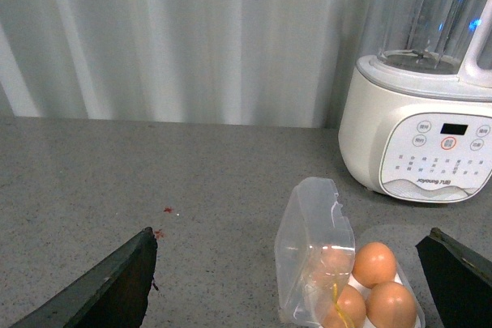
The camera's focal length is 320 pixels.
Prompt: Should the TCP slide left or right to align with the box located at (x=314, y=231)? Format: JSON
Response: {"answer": "right"}

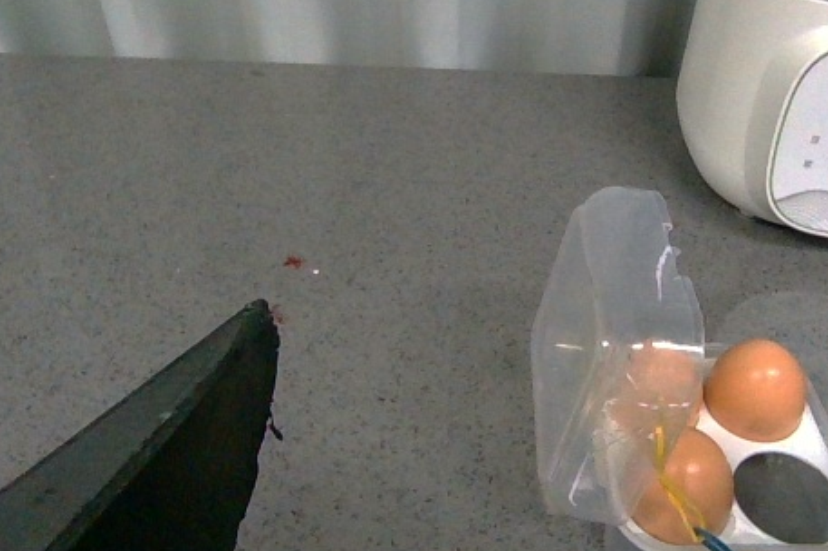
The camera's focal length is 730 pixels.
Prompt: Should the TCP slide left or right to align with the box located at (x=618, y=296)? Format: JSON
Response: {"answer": "right"}

